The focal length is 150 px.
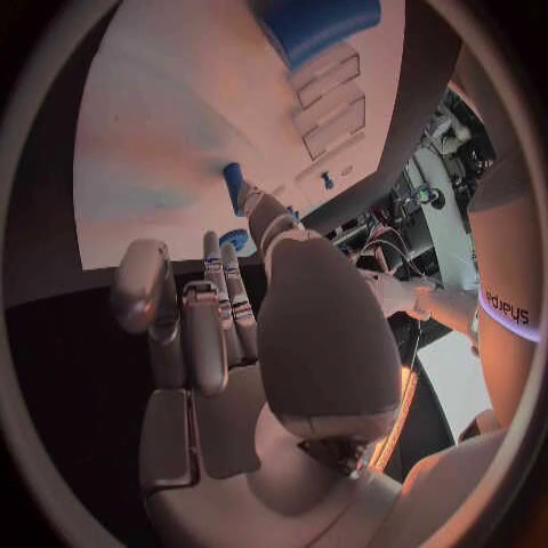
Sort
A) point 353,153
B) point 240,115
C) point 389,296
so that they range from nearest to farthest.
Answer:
1. point 240,115
2. point 353,153
3. point 389,296

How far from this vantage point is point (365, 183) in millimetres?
317

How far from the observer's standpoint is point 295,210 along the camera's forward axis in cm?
29.1

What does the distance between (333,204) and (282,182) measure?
0.243 m

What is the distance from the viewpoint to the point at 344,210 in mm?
464

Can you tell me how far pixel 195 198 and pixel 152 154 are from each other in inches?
2.62

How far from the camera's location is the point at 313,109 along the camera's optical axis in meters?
0.095

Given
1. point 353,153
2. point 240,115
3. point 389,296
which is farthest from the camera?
point 389,296

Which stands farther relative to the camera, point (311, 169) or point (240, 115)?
point (311, 169)

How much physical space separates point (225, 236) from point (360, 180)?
311 mm

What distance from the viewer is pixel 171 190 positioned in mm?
119

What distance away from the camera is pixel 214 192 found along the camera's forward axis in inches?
6.03

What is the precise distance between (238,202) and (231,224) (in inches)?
5.12

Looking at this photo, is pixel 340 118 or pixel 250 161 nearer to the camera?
pixel 340 118

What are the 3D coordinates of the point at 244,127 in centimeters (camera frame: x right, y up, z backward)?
(-2.1, 9.6, -10.4)

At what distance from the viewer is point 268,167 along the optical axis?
16.0 cm

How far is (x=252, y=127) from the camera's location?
107 millimetres

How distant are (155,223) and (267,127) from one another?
14.2cm

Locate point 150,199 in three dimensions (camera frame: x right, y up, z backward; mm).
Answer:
(-112, 55, -111)

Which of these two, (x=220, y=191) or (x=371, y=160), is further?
(x=371, y=160)

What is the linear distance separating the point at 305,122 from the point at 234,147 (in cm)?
6.5

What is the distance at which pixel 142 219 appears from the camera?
0.124 metres

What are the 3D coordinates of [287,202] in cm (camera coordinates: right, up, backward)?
(2.8, 9.4, -24.8)
